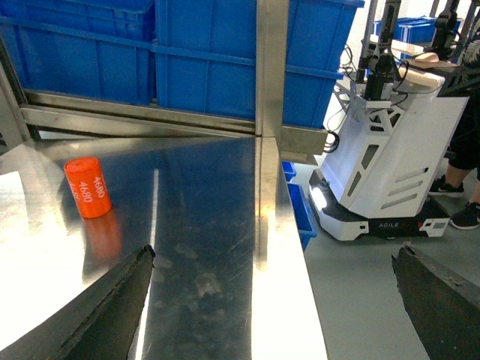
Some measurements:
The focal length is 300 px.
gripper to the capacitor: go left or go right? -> left
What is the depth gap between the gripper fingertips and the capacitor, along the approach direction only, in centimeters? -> 29.5
